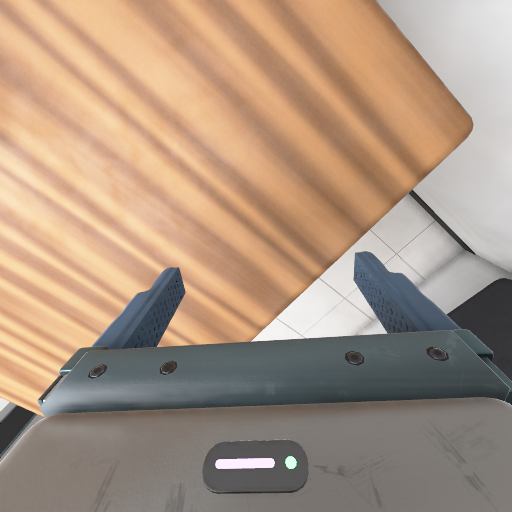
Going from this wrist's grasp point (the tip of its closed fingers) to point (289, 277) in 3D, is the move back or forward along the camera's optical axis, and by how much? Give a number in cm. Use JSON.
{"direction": "forward", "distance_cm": 8.9}

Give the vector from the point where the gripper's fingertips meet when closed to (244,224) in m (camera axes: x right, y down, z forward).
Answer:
(-0.017, -0.040, 0.068)

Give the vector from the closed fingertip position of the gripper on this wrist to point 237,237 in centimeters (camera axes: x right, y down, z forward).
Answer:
(-2.4, -2.9, 7.3)

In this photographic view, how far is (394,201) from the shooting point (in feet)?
0.718

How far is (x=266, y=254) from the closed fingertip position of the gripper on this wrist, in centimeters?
8.1

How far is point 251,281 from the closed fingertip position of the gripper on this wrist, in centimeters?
9.4

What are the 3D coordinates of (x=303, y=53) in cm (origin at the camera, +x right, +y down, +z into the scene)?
(3.4, -14.3, 17.8)

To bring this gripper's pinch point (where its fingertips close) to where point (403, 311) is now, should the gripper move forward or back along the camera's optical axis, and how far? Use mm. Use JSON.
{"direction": "back", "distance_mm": 63}

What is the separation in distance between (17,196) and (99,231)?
0.075 meters

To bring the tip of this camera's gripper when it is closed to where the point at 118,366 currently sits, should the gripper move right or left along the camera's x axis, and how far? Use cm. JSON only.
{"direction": "left", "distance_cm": 4.6}

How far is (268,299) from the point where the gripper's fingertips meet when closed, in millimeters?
107

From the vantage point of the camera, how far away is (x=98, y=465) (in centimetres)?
4.8

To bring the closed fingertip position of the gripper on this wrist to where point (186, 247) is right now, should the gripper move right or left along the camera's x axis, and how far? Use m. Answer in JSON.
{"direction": "left", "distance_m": 0.074}

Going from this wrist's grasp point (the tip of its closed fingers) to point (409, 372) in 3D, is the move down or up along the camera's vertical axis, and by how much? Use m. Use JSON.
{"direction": "down", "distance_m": 0.017}

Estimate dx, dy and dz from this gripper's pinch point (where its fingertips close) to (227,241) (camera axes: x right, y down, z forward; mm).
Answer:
(-34, -25, 75)

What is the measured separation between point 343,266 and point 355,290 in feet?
0.473

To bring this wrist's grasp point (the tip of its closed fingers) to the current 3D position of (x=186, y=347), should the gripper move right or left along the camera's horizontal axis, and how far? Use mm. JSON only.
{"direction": "left", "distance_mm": 28}

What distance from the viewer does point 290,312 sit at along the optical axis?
4.076 feet

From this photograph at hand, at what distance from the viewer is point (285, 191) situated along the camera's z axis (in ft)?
0.714

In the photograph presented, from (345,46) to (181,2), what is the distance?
0.378 ft
